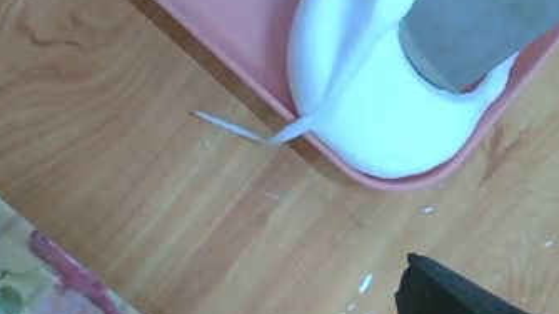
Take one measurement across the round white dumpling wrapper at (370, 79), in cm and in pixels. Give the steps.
Physical span ≈ 7.8 cm
Opposite edges: (292, 23), (463, 146)
Apparent span = sqrt((463 - 292)^2 + (146 - 23)^2) = 211 px
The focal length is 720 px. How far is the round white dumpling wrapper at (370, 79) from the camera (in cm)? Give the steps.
Distance from the camera = focal length * physical span / apparent span = 720 * 7.8 / 211 = 26.6 cm
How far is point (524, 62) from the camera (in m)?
0.283
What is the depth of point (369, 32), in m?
0.243
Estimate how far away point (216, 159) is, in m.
0.273
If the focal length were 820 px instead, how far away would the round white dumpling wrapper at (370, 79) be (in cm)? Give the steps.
Distance from the camera = focal length * physical span / apparent span = 820 * 7.8 / 211 = 30.3 cm
